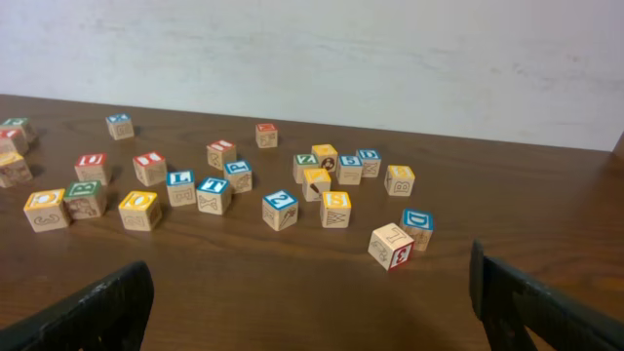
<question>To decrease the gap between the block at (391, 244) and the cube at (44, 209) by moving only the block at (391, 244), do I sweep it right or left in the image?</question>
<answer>Left</answer>
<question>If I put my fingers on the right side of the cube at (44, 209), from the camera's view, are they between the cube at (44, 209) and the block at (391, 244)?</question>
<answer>Yes</answer>
